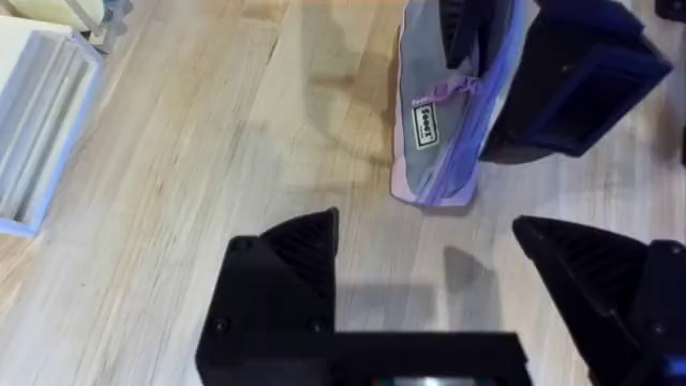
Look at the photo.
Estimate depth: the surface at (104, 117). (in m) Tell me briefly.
The camera is 0.378 m from the surface at (104, 117).
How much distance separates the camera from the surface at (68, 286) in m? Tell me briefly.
The depth is 0.331 m.
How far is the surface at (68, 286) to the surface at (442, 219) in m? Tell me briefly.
roughly 0.328 m
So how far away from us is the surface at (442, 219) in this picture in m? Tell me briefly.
The camera is 0.350 m from the surface at (442, 219).
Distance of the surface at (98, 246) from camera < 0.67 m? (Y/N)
Y
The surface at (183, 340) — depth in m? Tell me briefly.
0.320 m or so.
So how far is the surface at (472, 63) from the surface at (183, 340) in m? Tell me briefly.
About 0.312 m.
